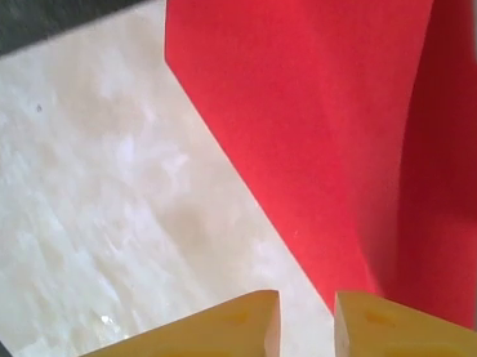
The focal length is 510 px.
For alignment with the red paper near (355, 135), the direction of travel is right.
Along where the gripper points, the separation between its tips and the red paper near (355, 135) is 4.3 cm.
